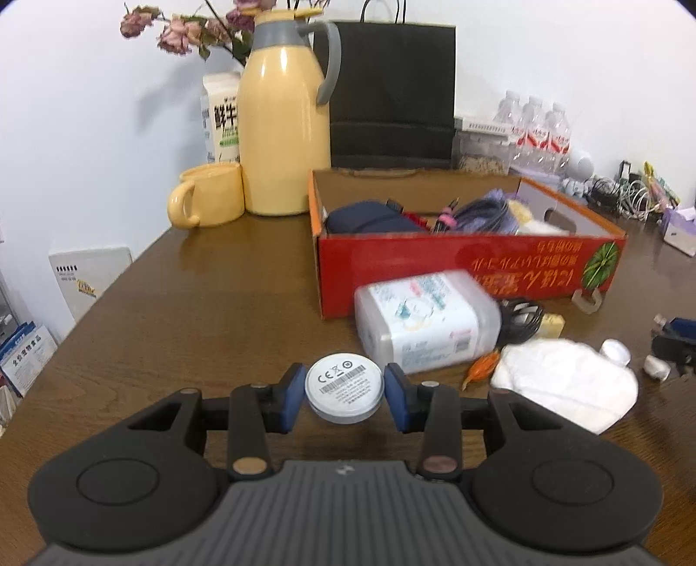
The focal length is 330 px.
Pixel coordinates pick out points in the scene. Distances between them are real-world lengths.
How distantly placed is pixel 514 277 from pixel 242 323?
232mm

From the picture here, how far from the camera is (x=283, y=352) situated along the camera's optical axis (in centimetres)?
22.7

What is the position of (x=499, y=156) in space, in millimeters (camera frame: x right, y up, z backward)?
(287, 252, -524)

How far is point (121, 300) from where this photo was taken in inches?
11.10

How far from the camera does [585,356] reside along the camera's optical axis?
0.18 m

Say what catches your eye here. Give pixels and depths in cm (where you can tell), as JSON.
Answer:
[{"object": "yellow mug", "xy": [209, 194], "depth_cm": 41.6}, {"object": "red cardboard box", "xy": [470, 266], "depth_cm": 24.0}, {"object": "brown table", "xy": [196, 279], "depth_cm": 31.4}, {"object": "clear plastic bottle", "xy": [429, 325]}, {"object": "white disc", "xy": [345, 388], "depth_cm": 13.4}, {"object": "tall yellow jug", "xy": [285, 126], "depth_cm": 39.6}]

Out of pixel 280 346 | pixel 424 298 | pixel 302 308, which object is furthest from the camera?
pixel 302 308

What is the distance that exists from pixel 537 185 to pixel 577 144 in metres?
0.41

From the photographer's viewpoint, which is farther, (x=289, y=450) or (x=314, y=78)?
(x=314, y=78)

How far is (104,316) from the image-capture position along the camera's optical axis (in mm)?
258

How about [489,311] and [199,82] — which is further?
[199,82]

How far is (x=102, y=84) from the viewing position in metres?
0.52

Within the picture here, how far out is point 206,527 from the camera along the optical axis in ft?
0.13

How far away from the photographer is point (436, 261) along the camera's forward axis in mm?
233

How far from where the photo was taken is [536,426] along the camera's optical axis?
0.250 feet

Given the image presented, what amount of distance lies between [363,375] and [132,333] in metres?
0.22

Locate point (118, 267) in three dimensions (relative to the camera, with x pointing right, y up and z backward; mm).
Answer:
(-689, 70, -804)

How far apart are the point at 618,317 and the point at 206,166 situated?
1.956 feet
